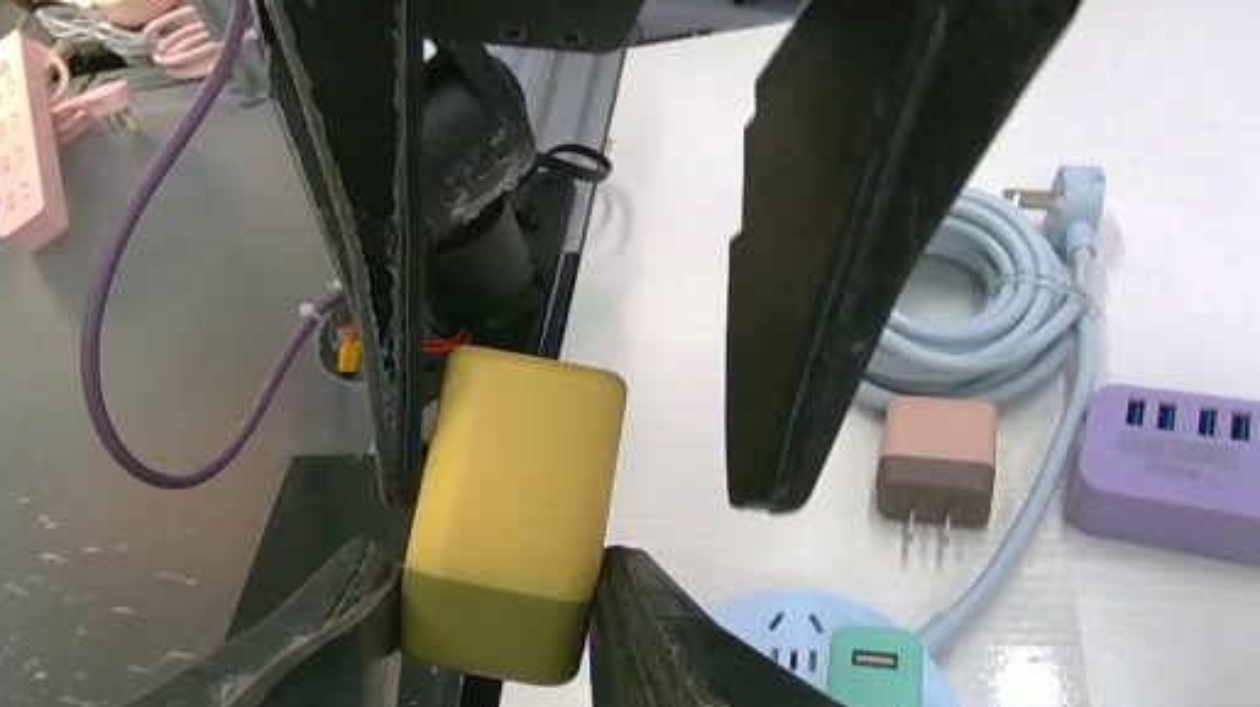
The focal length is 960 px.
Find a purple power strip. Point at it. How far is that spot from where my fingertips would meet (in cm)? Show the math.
Where the fingertips would meet: at (496, 562), depth ≈ 14.9 cm
Purple power strip: at (1185, 473), depth ≈ 32.3 cm
Forward = object depth - fingertip depth = 32.3 - 14.9 = 17.4 cm
Right of the fingertips ≈ 23.1 cm
Down from the fingertips ≈ -0.8 cm
Distance = sqrt(forward^2 + right^2 + down^2) = sqrt(17.4^2 + 23.1^2 + (-0.8)^2) = 28.9 cm
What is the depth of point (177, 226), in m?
0.677
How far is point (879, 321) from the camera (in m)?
0.126
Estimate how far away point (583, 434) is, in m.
0.129
